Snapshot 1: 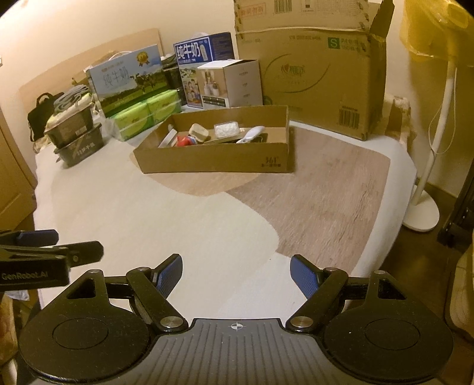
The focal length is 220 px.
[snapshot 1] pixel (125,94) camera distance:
65 centimeters
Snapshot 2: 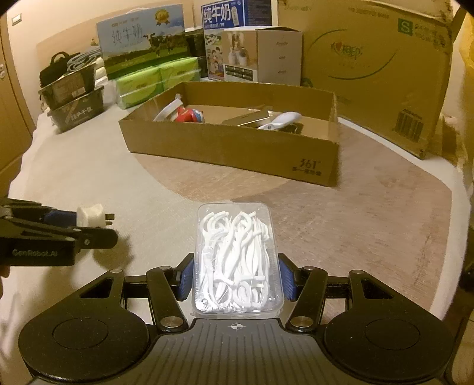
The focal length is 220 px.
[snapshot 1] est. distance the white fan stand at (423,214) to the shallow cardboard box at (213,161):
103 centimeters
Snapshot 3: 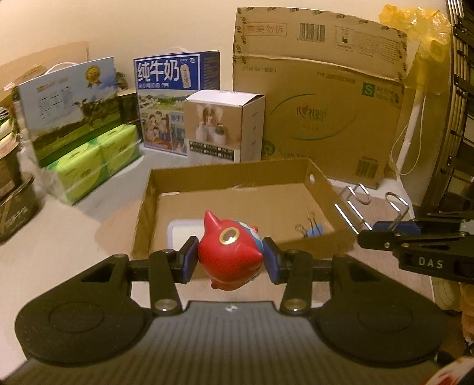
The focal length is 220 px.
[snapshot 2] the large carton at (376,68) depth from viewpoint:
29 centimeters
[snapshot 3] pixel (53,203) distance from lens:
41 centimeters
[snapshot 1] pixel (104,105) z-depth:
61 centimeters
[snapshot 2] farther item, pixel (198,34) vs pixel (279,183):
Pixel (198,34)
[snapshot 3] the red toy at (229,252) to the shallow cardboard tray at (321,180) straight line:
34 centimeters
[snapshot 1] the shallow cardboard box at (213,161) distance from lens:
43 centimeters
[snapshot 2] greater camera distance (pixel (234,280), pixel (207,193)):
Pixel (207,193)
